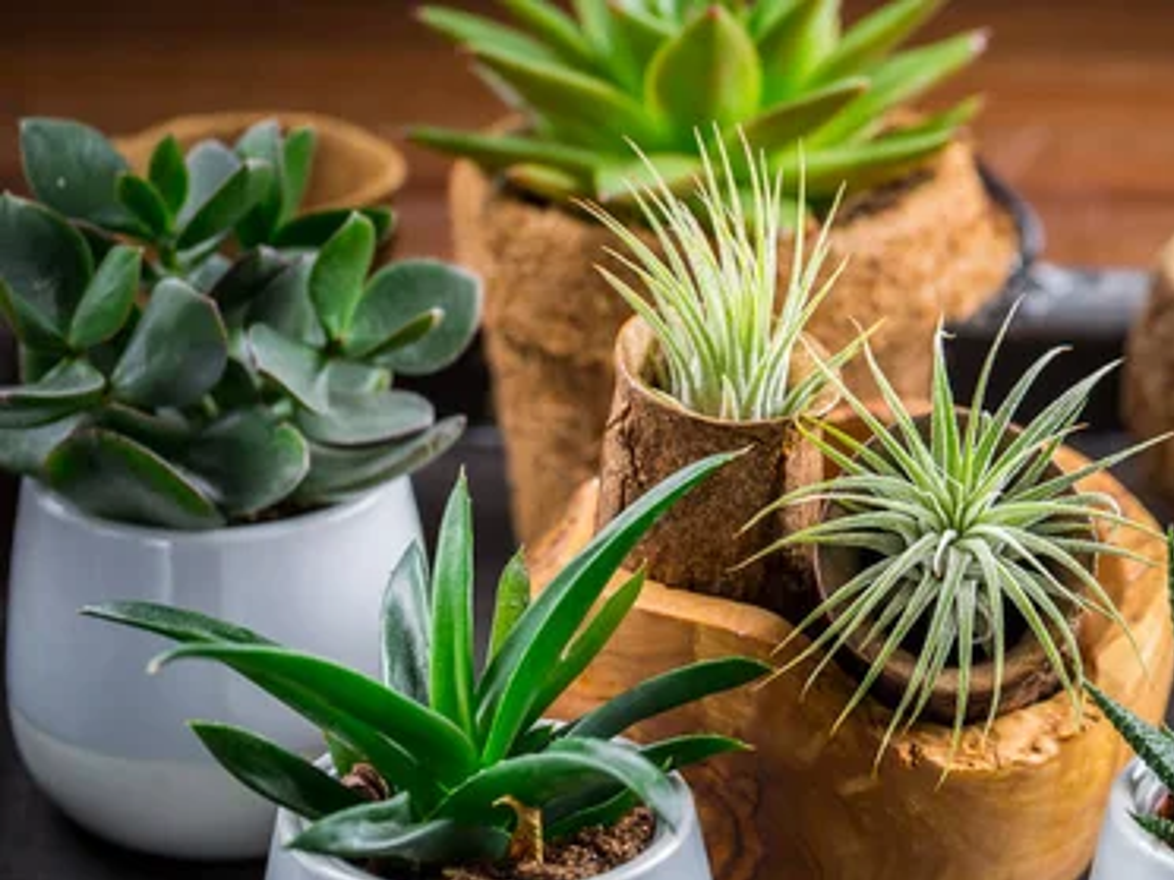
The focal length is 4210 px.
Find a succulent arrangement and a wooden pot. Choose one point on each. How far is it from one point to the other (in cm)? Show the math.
Succulent arrangement: at (465, 711), depth ≈ 71.5 cm
Wooden pot: at (888, 818), depth ≈ 78.3 cm
Gap across the image ≈ 7.4 cm
Depth gap = 78.3 - 71.5 = 6.8 cm
Distance = √(gap across the image² + depth gap²) = √(7.4² + 6.8²) = 10.0 cm
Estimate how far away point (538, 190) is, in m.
0.946
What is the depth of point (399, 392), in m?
0.839
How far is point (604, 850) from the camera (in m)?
0.725
